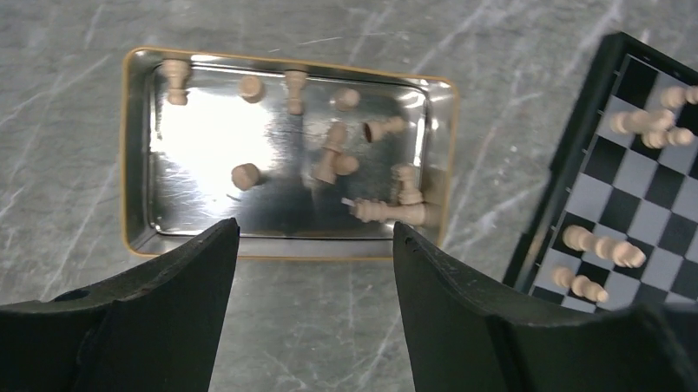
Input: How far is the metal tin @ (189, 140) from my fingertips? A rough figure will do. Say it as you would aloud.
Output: fourteen centimetres
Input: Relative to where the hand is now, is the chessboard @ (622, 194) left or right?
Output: right
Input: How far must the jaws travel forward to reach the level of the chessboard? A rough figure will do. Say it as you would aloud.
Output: ten centimetres
